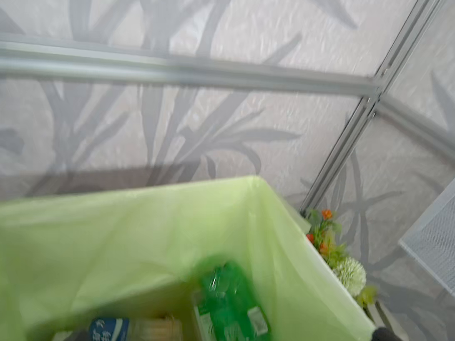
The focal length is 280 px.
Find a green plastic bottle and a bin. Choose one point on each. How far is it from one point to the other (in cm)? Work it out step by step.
Green plastic bottle: at (237, 314), depth ≈ 38.0 cm
Bin: at (70, 259), depth ≈ 29.3 cm
Difference in the image plane ≈ 19.9 cm
Depth difference = 38.0 − 29.3 = 8.7 cm
Distance = √(difference in the image plane² + depth difference²) = √(19.9² + 8.7²) = 21.7 cm
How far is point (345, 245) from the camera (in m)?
0.802
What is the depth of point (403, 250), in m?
0.669
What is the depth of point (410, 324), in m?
0.675
